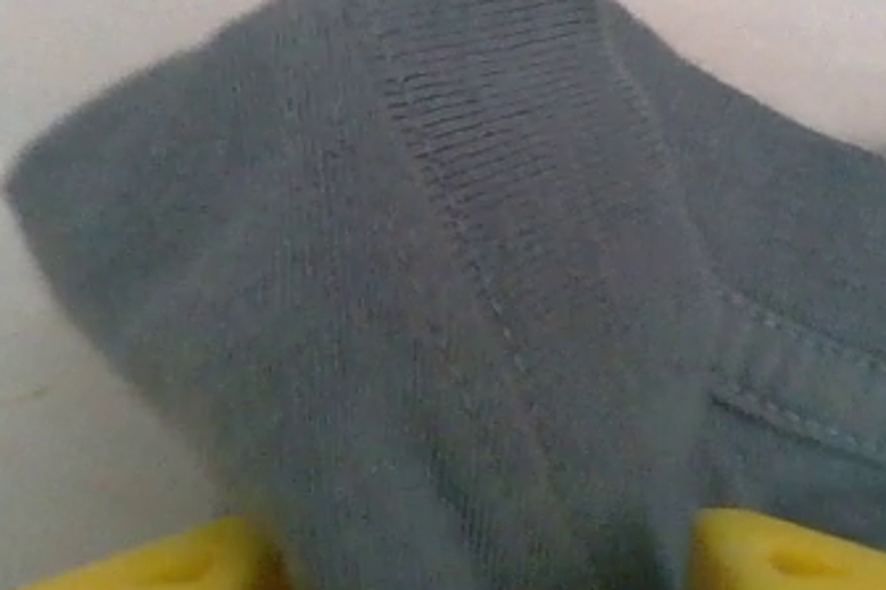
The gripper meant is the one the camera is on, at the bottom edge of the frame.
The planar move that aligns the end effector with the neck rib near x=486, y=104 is 0.0 inches to the left and 1.4 inches up.
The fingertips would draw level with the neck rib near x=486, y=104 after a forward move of 0.9 inches.
